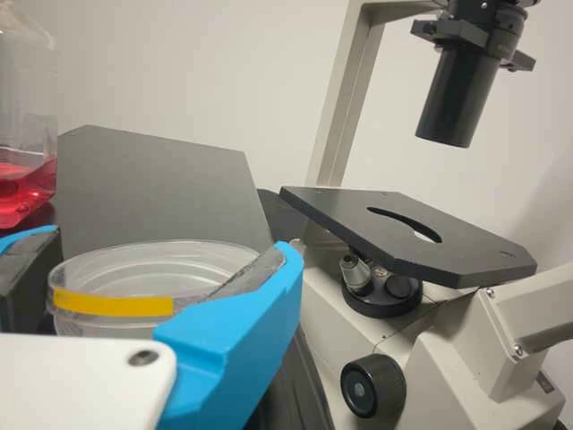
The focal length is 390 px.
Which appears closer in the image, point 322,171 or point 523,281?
point 523,281

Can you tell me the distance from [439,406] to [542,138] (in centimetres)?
35.0

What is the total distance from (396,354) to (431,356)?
34 mm

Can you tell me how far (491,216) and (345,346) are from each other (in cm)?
29.8

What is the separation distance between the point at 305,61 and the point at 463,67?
0.558 metres

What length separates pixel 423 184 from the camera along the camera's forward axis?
2.026ft

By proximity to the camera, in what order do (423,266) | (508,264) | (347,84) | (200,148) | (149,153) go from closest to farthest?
(423,266) < (508,264) < (347,84) < (149,153) < (200,148)

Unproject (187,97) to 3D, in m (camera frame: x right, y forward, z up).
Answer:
(-0.210, 0.865, 0.262)

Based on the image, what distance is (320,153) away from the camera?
0.422 metres

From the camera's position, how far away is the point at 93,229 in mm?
264

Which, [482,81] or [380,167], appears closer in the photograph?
[482,81]

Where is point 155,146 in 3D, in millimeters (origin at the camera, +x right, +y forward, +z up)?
(-169, 519, 92)

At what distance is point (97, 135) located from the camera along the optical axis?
19.94 inches

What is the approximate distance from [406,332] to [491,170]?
0.301 meters

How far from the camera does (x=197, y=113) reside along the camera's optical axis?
0.872 metres

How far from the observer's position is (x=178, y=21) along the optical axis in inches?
32.32

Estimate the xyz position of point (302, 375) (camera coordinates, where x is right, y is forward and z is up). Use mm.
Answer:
(8, 168, -68)

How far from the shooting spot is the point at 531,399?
27.2 cm

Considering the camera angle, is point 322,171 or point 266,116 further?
point 266,116

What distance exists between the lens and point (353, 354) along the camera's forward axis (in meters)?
0.324

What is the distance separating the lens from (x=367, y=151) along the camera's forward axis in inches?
30.18

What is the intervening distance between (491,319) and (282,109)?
66.2 centimetres

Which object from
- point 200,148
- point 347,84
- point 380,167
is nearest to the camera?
point 347,84
